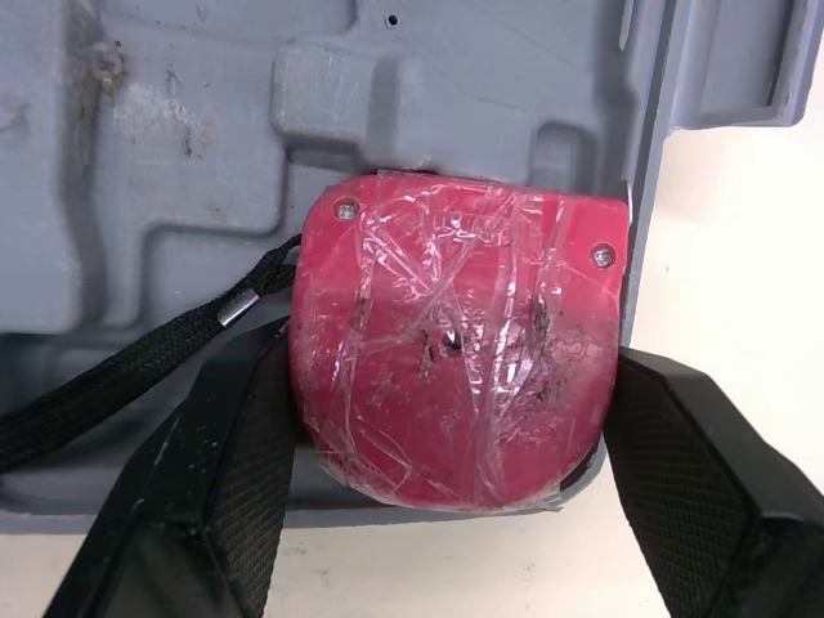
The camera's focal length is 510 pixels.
In reality, the red tape measure at x=451, y=386 is 5.6 cm wide.
The black strap at x=155, y=367 appears at a camera distance of 8.7 cm.
